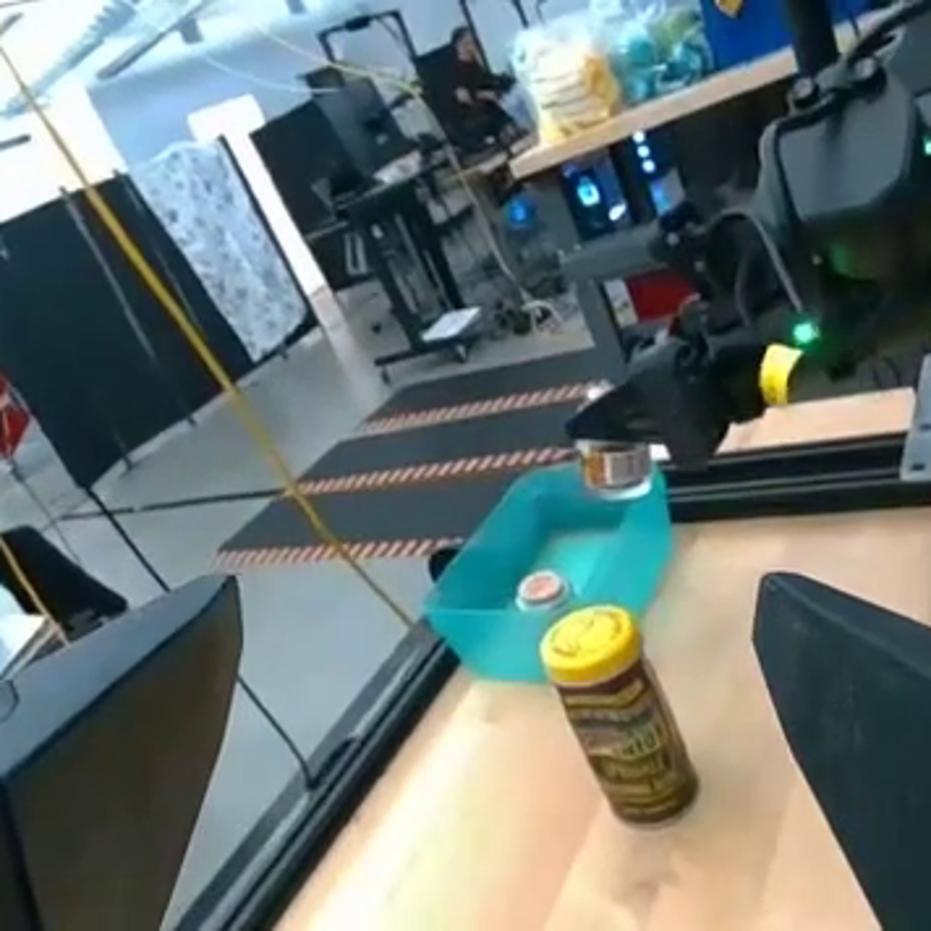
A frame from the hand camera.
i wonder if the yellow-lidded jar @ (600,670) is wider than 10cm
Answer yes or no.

No

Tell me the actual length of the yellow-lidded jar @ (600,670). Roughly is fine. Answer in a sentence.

I'd say 12cm.

